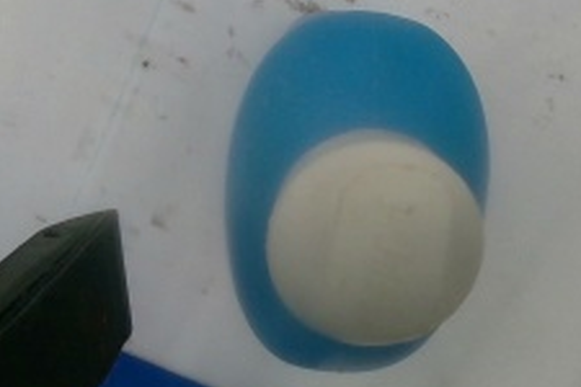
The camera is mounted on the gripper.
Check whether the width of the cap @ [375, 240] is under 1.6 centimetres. no
